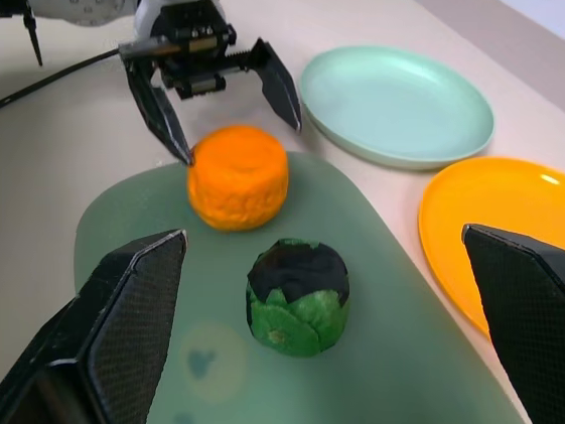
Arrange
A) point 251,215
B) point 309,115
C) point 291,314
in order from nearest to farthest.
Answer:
point 291,314, point 251,215, point 309,115

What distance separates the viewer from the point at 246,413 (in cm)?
20.6

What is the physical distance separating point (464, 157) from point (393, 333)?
0.613ft

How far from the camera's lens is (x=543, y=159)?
39.3 cm

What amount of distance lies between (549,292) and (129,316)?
7.3 centimetres

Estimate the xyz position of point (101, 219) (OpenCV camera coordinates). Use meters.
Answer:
(-0.126, 0.005, 0.277)

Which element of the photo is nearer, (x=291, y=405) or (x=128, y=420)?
(x=128, y=420)

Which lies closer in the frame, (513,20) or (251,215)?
(251,215)

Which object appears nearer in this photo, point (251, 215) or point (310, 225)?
point (251, 215)

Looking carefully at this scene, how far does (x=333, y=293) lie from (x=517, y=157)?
0.974 feet

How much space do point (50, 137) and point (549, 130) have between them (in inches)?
19.59

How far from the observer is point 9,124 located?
331 millimetres

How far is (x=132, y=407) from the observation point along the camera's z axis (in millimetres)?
67

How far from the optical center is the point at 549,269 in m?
0.070

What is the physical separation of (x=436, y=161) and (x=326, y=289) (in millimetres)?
198

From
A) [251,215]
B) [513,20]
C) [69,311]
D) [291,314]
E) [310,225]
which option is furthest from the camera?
[513,20]

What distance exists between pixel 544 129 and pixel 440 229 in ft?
0.766

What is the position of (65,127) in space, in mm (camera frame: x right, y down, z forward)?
(-182, -71, 336)

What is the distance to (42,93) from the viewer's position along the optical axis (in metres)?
0.362

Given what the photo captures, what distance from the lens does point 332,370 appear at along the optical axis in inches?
8.91

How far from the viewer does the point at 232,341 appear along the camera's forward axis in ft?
0.756

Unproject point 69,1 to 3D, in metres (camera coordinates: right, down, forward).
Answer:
(-0.146, -0.145, 0.275)

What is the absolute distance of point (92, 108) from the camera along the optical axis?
0.356 metres
